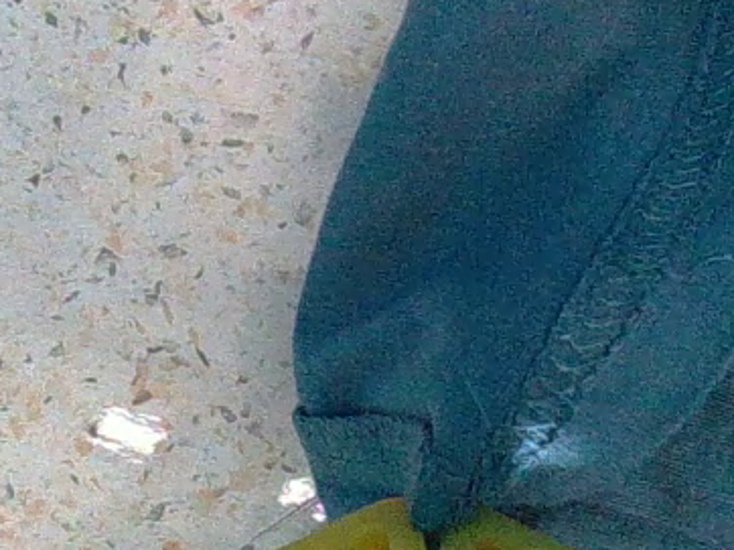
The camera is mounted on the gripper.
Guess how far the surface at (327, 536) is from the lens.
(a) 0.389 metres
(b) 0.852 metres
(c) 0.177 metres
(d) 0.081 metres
(d)
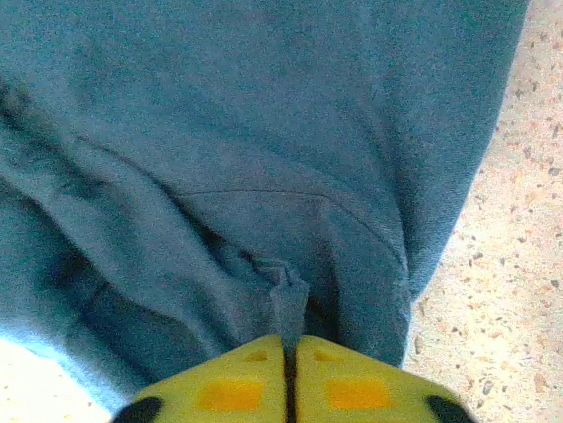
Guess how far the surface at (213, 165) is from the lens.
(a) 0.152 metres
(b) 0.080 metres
(a)
